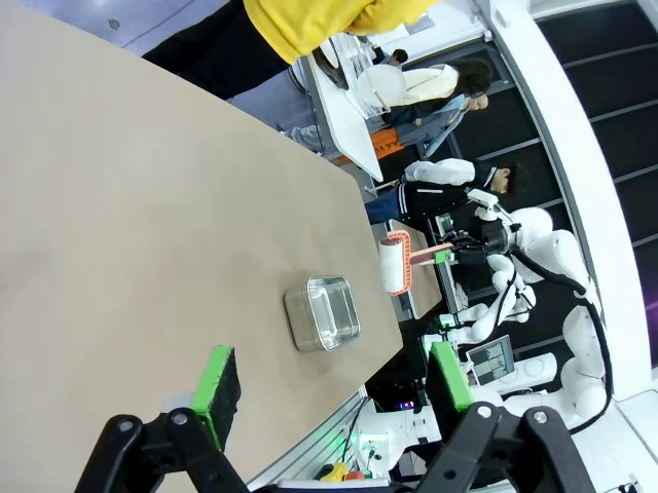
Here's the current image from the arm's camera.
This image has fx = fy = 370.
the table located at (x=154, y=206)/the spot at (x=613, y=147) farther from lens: spot at (x=613, y=147)
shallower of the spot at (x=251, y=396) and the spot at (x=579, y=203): spot at (x=251, y=396)
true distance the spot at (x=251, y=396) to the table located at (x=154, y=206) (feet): 0.9
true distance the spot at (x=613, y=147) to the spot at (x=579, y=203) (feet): 2.8
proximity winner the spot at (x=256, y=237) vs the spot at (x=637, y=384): spot at (x=256, y=237)
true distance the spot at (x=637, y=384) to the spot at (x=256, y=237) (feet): 16.7
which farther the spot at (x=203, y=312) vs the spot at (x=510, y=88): spot at (x=510, y=88)
